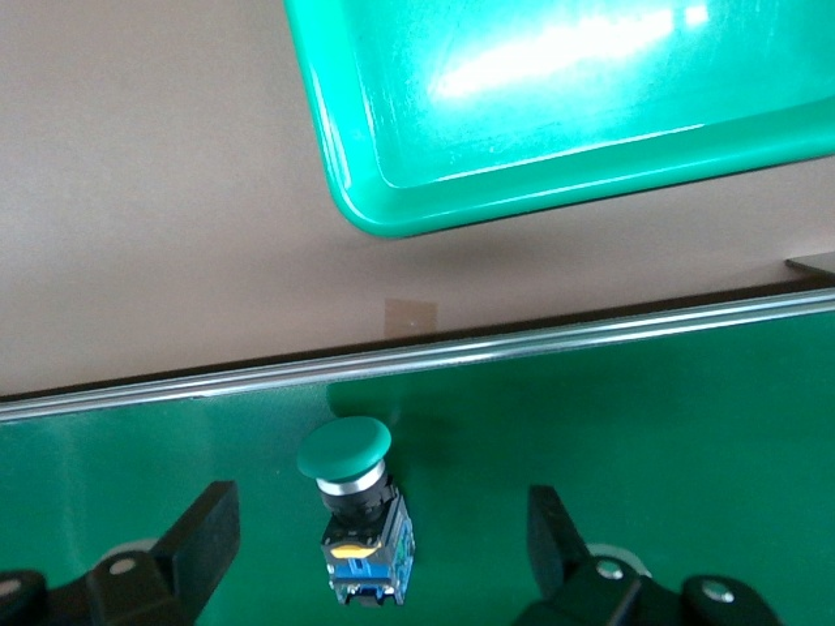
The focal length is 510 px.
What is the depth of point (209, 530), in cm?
12.9
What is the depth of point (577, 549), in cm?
11.4
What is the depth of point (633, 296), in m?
0.255
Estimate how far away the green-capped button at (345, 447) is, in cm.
20.7
